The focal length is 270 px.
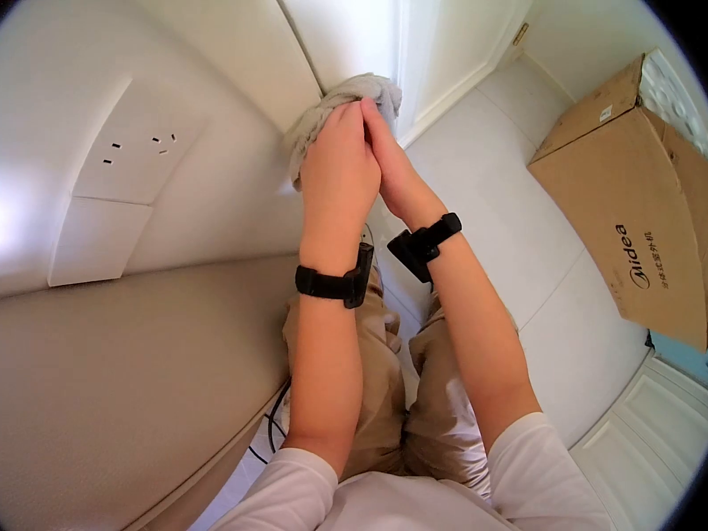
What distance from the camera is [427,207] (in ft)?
0.90

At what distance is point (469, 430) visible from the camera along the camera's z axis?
32.2 centimetres

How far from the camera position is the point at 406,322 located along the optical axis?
936 millimetres

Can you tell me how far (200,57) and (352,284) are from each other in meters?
0.23

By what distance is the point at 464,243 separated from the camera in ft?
0.91

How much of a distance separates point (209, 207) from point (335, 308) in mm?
166

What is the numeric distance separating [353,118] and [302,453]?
36.1cm

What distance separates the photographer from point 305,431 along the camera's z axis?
0.866 ft

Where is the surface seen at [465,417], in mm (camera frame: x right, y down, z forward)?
(166, 216, 326)

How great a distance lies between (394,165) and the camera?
0.27m

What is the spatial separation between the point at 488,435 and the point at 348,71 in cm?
46.6

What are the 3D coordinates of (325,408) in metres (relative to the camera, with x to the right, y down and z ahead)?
(-0.028, 0.153, 0.262)

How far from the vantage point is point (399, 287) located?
88.0cm

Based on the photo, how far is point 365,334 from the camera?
32.9cm

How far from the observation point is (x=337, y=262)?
241 millimetres

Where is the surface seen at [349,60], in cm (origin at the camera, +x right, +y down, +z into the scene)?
(0.1, -26.8, 28.1)
